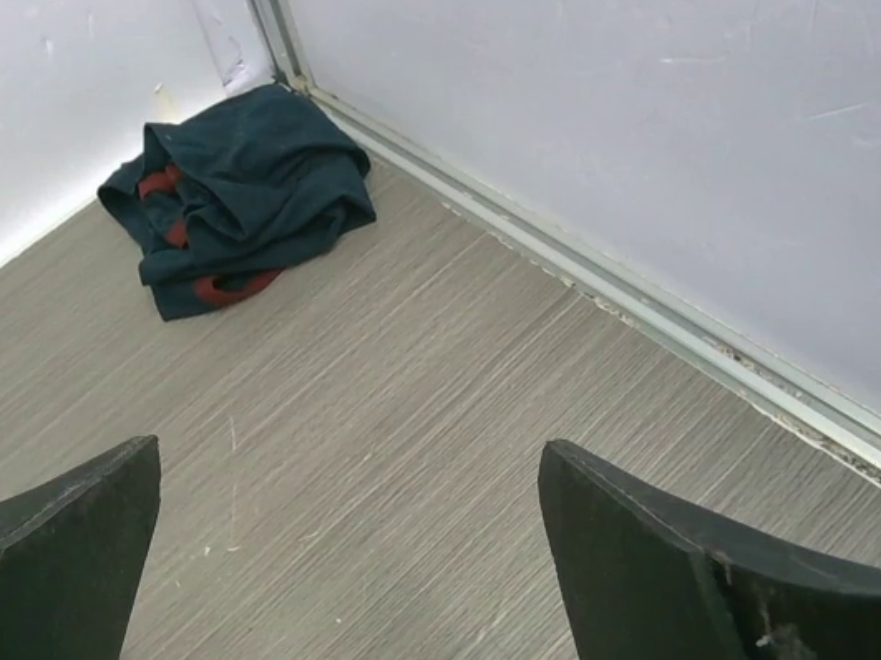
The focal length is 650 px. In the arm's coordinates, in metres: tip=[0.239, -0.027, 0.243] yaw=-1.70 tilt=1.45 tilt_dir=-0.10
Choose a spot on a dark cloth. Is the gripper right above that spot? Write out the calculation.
Dark cloth: pixel (243, 199)
Spot straight below the gripper: (464, 644)
Error right in the image: about -0.122 m
Error up in the image: about 0.289 m
Image right, in the arm's axes = (cos(yaw), sin(yaw)) = (cos(-1.70), sin(-1.70)) = (-0.129, -0.992)
Image up, in the arm's axes = (-sin(yaw), cos(yaw)) = (0.992, -0.129)
Move = error right * image right + error up * image up = -0.122 * (-0.129, -0.992) + 0.289 * (0.992, -0.129) = (0.302, 0.084) m
Target = tip + move = (0.239, -0.027) + (0.302, 0.084) = (0.541, 0.057) m
Distance to move = sqrt(0.302^2 + 0.084^2) = 0.313 m
Lined up (within 0.02 m)? 0.313 >= 0.02, so no
